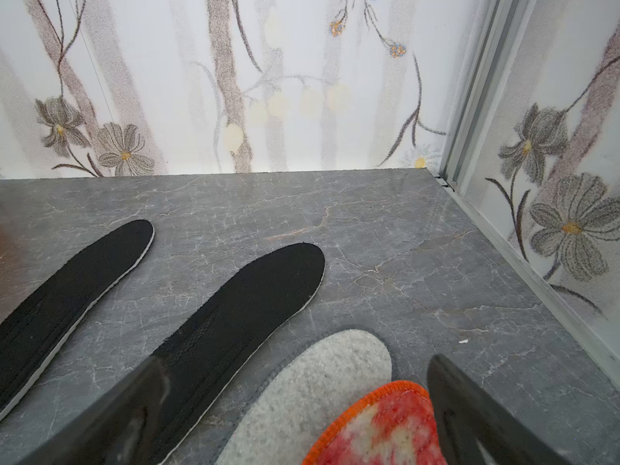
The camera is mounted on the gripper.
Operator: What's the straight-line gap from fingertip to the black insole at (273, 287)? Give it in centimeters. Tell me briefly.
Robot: 16.8 cm from the fingertips.
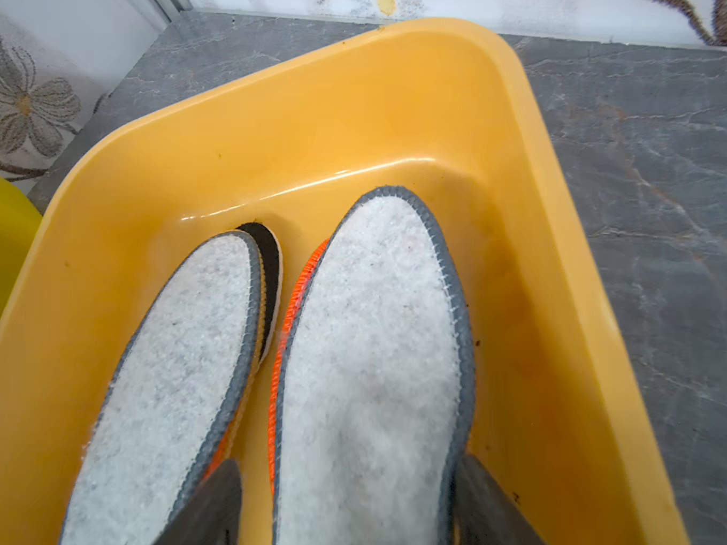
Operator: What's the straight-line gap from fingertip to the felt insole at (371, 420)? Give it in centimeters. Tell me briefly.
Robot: 1.9 cm from the fingertips.
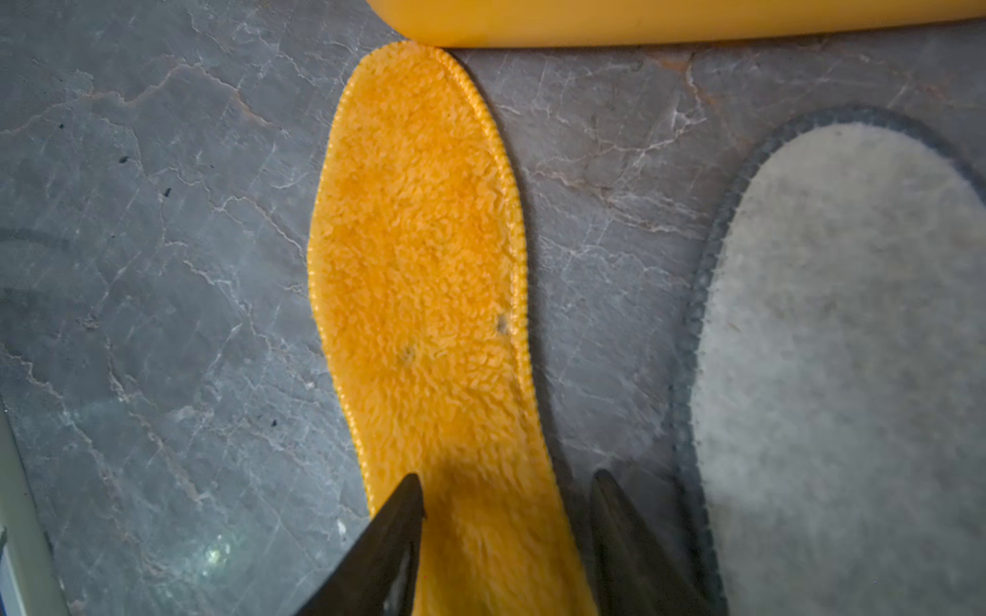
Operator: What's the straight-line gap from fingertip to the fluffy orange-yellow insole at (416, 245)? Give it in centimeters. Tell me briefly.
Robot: 7.7 cm from the fingertips.
